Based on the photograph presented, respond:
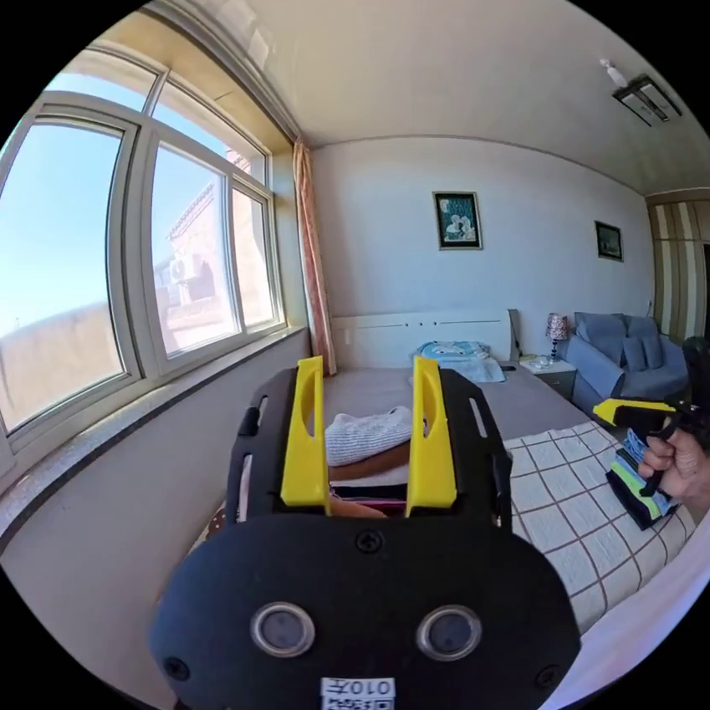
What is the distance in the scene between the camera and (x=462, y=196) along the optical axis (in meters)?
1.980

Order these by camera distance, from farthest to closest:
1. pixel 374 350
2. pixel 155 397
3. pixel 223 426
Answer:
pixel 374 350, pixel 223 426, pixel 155 397

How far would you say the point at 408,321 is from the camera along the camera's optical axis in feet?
7.799

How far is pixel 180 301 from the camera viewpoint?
1.095m

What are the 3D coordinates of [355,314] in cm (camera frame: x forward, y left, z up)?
(247.8, 0.0, 42.5)

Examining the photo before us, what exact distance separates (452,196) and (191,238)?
236.9 cm

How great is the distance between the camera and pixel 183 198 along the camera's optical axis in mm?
997

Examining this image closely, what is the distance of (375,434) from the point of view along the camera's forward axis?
755 mm

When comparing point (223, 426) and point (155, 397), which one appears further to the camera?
point (223, 426)

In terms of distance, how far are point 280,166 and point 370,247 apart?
1.278m

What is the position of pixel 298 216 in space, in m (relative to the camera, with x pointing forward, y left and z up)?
(1.915, 0.517, 1.271)

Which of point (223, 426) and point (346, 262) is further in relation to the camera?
point (346, 262)

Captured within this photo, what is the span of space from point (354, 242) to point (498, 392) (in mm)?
1951

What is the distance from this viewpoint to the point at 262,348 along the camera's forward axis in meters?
1.536

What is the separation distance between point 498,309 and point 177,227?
279.8 cm

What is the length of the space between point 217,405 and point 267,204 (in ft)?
6.390

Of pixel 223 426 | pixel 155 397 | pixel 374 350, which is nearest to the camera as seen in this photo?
pixel 155 397

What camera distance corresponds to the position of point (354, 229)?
7.390ft

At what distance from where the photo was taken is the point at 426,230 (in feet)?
7.032

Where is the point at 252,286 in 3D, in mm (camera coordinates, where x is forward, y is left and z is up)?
(1923, 901, 606)

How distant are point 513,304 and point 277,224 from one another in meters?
2.571

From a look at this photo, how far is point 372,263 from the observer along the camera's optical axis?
2317mm

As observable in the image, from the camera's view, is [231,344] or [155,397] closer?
[155,397]
